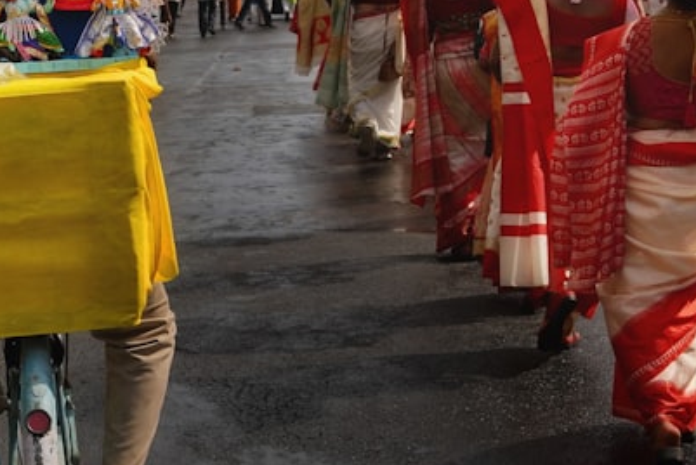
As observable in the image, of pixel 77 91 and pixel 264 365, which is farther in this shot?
pixel 264 365

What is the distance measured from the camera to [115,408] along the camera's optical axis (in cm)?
453

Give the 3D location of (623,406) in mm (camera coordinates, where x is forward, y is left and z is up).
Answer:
(5786, -885, -559)

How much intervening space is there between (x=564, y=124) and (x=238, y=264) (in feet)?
13.6

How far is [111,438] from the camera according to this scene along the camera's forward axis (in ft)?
15.0

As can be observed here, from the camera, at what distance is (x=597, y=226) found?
589 cm

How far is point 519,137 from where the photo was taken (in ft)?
26.0

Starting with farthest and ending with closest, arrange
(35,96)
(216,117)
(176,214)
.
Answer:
(216,117) > (176,214) > (35,96)

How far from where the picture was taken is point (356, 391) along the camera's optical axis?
700cm

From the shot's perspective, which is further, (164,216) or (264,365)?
(264,365)

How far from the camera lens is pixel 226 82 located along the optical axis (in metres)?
24.4

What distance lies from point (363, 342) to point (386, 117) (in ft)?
24.5

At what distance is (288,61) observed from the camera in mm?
29016

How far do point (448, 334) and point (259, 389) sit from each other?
1280mm

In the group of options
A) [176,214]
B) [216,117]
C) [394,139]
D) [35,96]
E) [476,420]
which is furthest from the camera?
[216,117]

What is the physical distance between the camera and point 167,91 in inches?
895

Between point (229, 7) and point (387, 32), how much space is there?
30.6 m

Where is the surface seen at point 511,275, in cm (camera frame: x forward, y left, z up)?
(799, -72, -19)

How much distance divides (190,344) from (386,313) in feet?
3.58

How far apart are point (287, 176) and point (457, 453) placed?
26.2ft

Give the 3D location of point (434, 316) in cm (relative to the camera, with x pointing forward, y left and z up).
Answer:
(842, -40, -39)

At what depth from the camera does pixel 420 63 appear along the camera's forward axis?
10.1 meters

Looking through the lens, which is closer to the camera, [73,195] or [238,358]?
[73,195]
